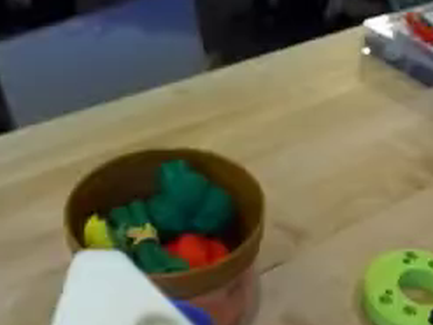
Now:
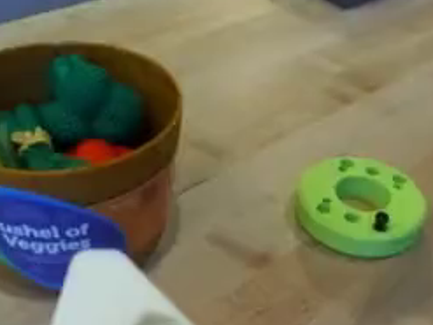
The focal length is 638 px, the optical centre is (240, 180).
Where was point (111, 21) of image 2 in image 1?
[213, 98]
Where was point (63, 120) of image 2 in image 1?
[168, 217]
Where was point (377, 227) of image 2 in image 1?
[432, 321]
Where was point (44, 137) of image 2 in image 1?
[152, 234]
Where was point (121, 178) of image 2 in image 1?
[211, 280]
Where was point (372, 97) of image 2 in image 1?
out of view
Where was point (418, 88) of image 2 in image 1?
out of view
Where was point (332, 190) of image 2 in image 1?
[395, 282]
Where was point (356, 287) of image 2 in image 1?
out of view
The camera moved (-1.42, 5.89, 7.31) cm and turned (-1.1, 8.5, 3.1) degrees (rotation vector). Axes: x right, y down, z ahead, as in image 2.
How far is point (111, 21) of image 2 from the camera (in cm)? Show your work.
In image 1: (213, 98)
Lens distortion: small
Corrected for the turn = (213, 98) rotated by (1.1, -8.5, -3.1) degrees = (112, 88)
Parallax in y = 88 - 21 = 67 px
Pixels from centre = 88 - 180 = -92 px
Depth = (focal length * move down - pixels from centre * move ahead) / parallax = (638 * 5.89 - (-92) * 7.31) / 67 = (3757.82 - (-672.52)) / 67 = 4430.34 / 67 = 66.1 cm
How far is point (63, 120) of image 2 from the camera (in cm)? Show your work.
In image 1: (168, 217)
Lens distortion: small
Corrected for the turn = (168, 217) rotated by (1.1, -8.5, -3.1) degrees = (72, 212)
Parallax in y = 212 - 120 = 92 px
Pixels from centre = 212 - 180 = 32 px
Depth = (focal length * move down - pixels from centre * move ahead) / parallax = (638 * 5.89 - 32 * 7.31) / 92 = (3757.82 - 233.92) / 92 = 3523.9 / 92 = 38.3 cm
